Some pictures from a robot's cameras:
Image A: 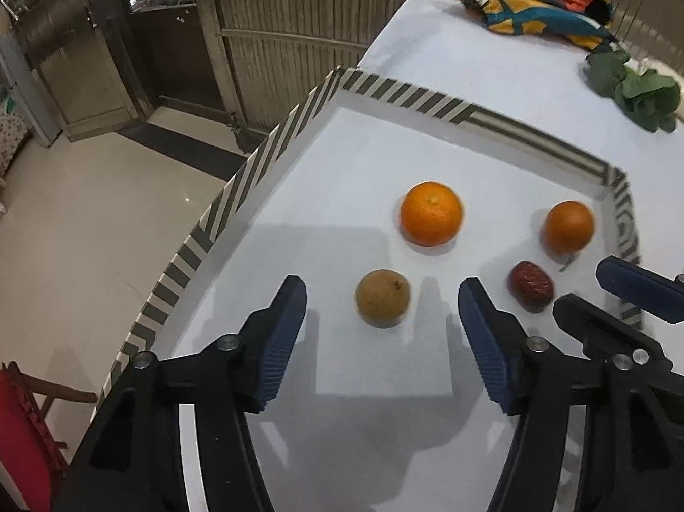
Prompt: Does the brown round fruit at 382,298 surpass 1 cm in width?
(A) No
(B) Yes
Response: B

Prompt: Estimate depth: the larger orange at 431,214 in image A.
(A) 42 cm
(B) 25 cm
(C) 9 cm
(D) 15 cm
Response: D

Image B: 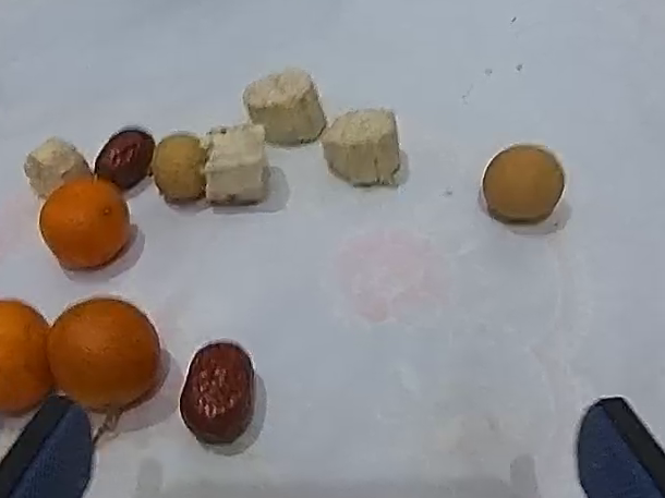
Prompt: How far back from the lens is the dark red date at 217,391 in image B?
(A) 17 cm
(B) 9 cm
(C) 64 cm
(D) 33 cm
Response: A

